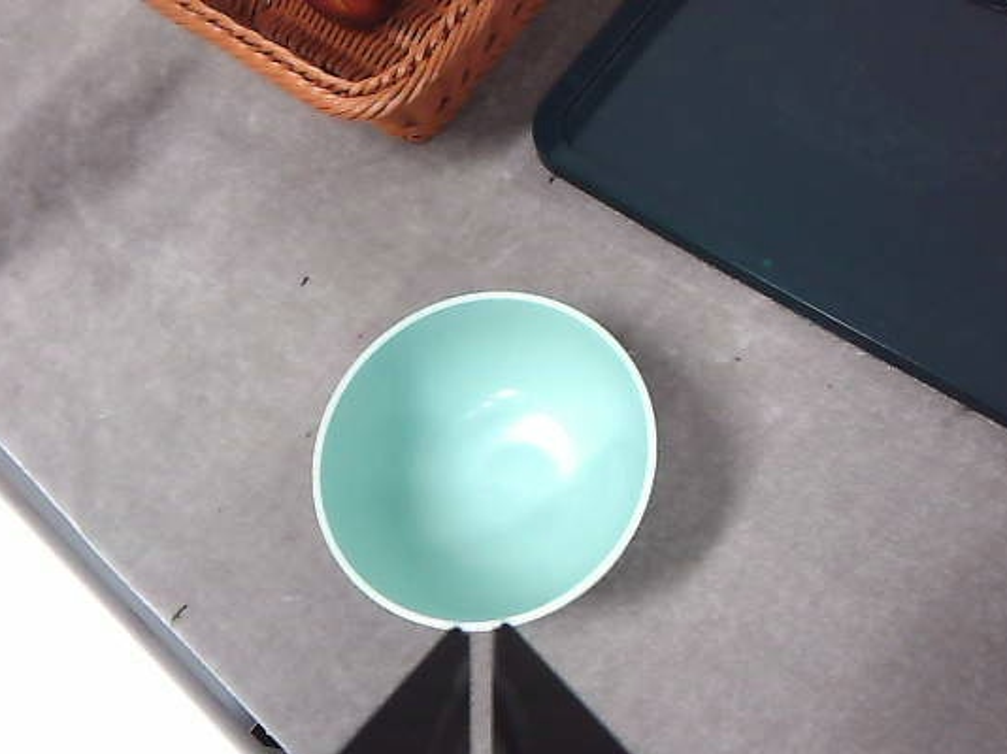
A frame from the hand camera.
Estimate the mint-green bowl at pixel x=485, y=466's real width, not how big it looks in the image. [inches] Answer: ~4.8 in
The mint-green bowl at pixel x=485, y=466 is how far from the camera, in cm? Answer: ~34.2 cm
